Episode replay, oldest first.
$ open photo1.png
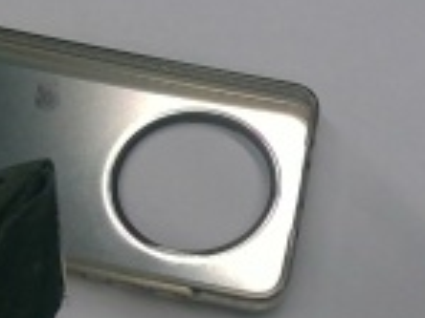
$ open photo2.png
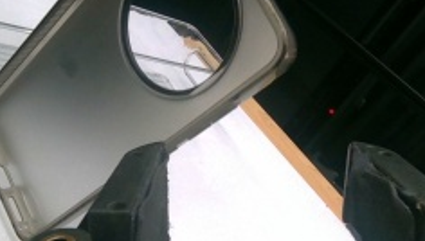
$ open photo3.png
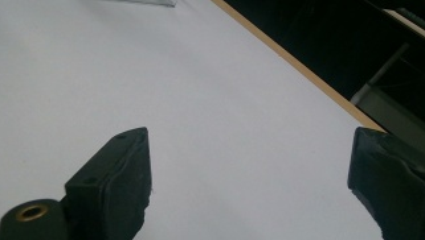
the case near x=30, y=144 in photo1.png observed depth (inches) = 8.2
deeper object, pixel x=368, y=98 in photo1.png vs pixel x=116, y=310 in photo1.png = pixel x=368, y=98 in photo1.png
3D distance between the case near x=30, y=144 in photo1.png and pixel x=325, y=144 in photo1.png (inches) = 3.9
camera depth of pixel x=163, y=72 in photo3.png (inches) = 12.0
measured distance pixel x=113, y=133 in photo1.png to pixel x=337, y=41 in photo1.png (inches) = 3.6
